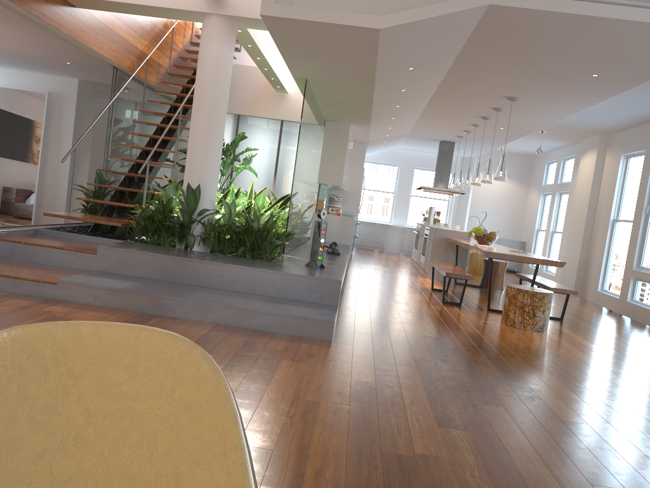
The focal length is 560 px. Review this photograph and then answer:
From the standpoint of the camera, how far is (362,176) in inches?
448

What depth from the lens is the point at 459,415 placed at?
2.89m

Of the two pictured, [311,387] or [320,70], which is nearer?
[311,387]

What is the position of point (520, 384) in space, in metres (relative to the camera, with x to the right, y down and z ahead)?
(1.26, 0.91, 3.65)

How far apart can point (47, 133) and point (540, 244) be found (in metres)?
9.69

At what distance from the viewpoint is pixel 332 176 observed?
892 centimetres

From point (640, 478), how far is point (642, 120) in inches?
265

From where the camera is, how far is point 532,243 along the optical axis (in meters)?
12.4

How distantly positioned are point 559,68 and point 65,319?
4724mm

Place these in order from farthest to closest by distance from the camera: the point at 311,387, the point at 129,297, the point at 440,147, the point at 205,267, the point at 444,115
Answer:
the point at 440,147
the point at 444,115
the point at 205,267
the point at 129,297
the point at 311,387

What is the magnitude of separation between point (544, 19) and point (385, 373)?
2.80 m

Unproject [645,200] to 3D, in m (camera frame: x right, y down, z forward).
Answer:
(4.39, -0.60, 7.72)

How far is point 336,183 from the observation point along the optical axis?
892 cm

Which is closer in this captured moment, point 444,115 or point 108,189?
point 108,189

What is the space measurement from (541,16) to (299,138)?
273cm

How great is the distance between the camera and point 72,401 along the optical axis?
88cm

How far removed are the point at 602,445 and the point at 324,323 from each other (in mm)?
1952

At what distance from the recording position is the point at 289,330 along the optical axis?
162 inches

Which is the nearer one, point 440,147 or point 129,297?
point 129,297

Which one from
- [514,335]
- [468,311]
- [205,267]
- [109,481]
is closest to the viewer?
[109,481]

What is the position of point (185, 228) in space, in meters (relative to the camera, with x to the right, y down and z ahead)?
(-1.33, -0.15, 5.33)

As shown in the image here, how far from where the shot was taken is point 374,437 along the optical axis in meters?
2.47

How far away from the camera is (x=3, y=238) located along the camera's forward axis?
15.8ft
